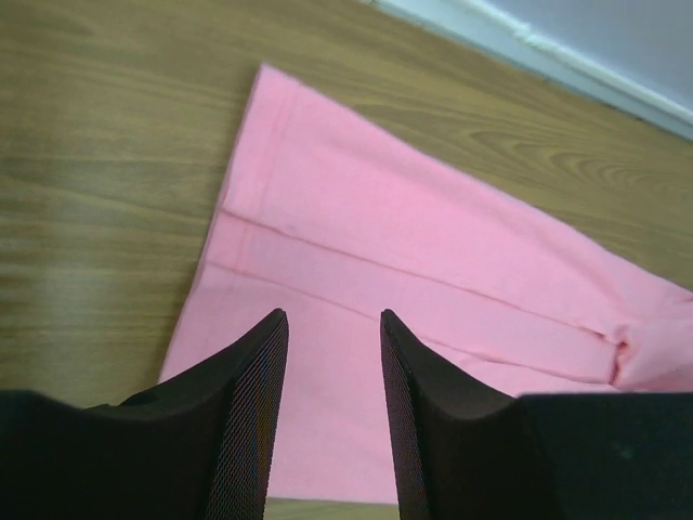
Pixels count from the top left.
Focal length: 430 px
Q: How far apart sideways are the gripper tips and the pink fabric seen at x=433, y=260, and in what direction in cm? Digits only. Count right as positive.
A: 6.6
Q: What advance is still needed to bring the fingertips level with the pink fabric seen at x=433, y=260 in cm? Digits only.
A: 11.1
